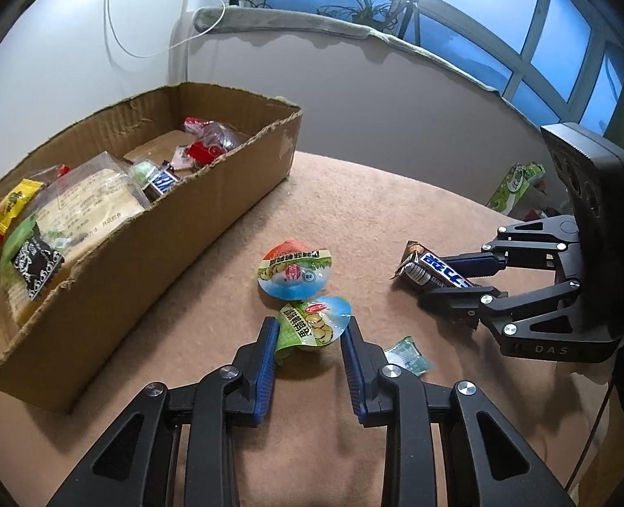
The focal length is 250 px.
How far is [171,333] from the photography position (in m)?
0.112

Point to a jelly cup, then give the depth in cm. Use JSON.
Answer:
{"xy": [315, 321], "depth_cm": 10.9}

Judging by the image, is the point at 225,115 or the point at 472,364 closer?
the point at 472,364

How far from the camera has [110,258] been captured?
0.071 metres

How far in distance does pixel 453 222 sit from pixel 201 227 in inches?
9.61

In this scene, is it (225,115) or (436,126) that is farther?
(436,126)

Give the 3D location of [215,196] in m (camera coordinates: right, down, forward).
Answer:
(-0.051, -0.030, 0.124)

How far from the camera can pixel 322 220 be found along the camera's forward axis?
0.194 meters

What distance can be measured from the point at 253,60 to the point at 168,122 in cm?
41.3

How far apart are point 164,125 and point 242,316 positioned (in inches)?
9.19

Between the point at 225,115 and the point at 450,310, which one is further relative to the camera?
the point at 225,115

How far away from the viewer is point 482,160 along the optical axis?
65.9cm

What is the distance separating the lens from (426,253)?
16.3 centimetres

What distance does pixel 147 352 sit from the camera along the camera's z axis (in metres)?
0.101

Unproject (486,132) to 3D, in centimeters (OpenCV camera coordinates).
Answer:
(54.4, -38.2, 58.3)

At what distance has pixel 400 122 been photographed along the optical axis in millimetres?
597

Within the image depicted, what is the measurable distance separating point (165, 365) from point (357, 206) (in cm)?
18.8

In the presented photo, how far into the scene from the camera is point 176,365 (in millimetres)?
102
